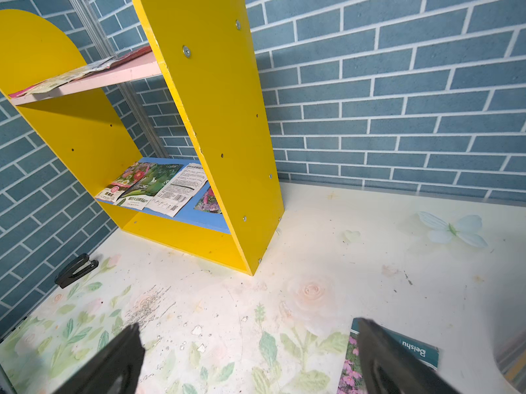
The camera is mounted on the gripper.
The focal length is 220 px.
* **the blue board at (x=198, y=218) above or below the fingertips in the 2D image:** above
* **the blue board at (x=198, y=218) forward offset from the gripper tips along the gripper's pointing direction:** 13.3 inches
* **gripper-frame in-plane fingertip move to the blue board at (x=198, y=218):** left by 3.9 inches, down by 5.6 inches
